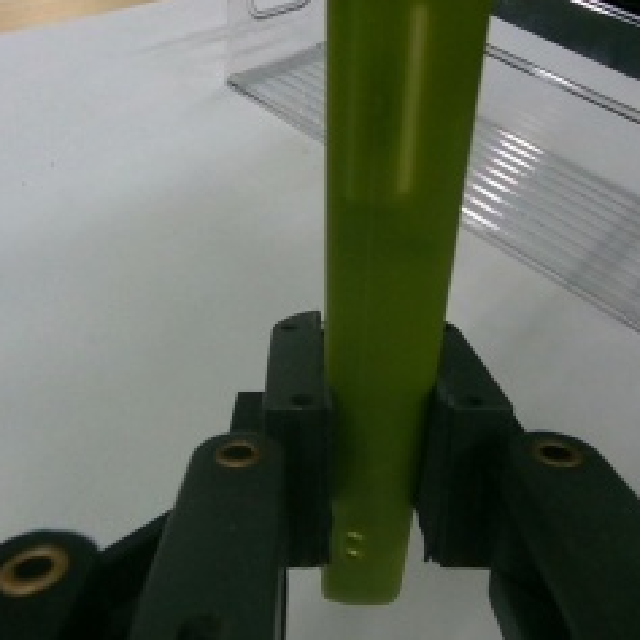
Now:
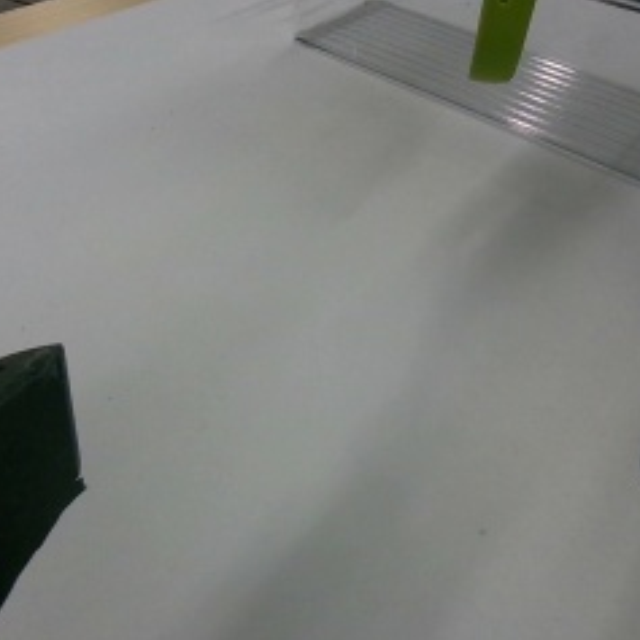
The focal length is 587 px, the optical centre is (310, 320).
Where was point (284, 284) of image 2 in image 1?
[127, 426]
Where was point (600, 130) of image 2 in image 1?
[561, 230]
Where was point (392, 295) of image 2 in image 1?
hidden
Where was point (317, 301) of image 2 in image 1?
[164, 454]
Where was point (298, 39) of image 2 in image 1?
[229, 82]
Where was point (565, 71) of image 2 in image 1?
[530, 150]
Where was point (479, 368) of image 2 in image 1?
hidden
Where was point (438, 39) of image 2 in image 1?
hidden
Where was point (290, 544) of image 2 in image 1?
out of view
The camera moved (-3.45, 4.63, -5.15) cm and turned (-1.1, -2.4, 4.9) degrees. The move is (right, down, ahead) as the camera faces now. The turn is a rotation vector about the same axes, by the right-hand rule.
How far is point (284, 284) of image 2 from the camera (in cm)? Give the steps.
In image 1: (127, 426)
Lens distortion: small
Without the rotation = (127, 426) rotated by (1.1, 2.4, -4.9) degrees = (163, 427)
Shift in y = 427 − 284 = 143 px
Pixels from centre = 427 − 320 = 107 px
Depth = (focal length × move down − pixels from centre × move ahead) / shift = (587 × 4.63 − 107 × (-5.15)) / 143 = (2717.81 − (-551.05)) / 143 = 3268.86 / 143 = 22.9 cm
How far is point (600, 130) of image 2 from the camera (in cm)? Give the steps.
In image 1: (561, 230)
Lens distortion: small
Without the rotation = (561, 230) rotated by (1.1, 2.4, -4.9) degrees = (582, 194)
Shift in y = 194 − 130 = 64 px
Pixels from centre = 194 − 320 = -126 px
Depth = (focal length × move down − pixels from centre × move ahead) / shift = (587 × 4.63 − (-126) × (-5.15)) / 64 = (2717.81 − 648.9) / 64 = 2068.91 / 64 = 32.3 cm
